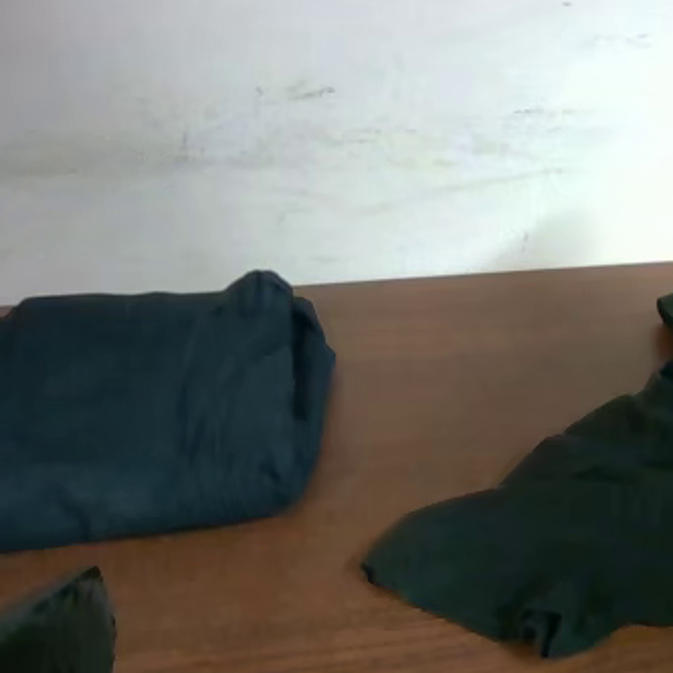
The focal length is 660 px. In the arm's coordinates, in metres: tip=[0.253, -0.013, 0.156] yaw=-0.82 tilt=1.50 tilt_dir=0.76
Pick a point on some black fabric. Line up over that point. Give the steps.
Black fabric: at (120, 421)
Going straight down, the gripper lands: below the picture
Error right in the picture ~ -0.182 m
Error up in the picture ~ 0.237 m
Picture right, in the arm's axes = (cos(yaw), sin(yaw)) = (cos(-0.82), sin(-0.82)) = (0.682, -0.731)
Picture up, in the arm's axes = (-sin(yaw), cos(yaw)) = (0.731, 0.682)
Move = error right * picture right + error up * picture up = -0.182 * (0.682, -0.731) + 0.237 * (0.731, 0.682) = (0.049, 0.295) m
Target = tip + move = (0.253, -0.013) + (0.049, 0.295) = (0.302, 0.282) m
Length of the move = sqrt(0.049**2 + 0.295**2) = 0.299 m
Lined up already (within 0.02 m)? 0.299 >= 0.02, so no
